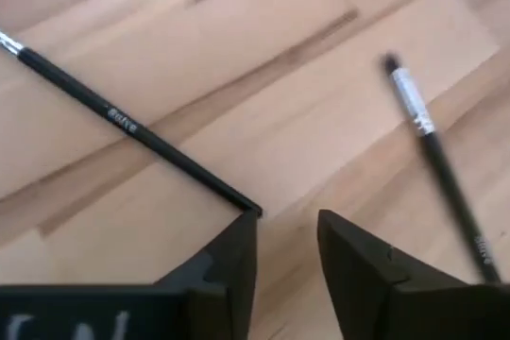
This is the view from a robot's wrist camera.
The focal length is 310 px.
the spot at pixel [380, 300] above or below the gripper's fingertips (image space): Below
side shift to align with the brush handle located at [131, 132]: Left by 2.3 in
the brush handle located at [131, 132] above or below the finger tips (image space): Above
